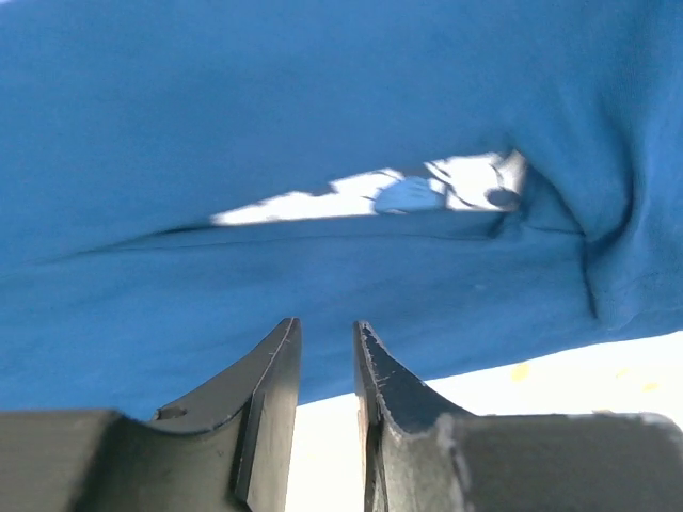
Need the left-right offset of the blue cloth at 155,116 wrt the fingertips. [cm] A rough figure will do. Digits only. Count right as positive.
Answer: -7
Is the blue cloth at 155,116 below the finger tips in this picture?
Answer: no
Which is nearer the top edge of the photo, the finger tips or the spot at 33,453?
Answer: the finger tips
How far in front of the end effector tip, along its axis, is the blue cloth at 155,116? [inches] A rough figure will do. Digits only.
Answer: 3
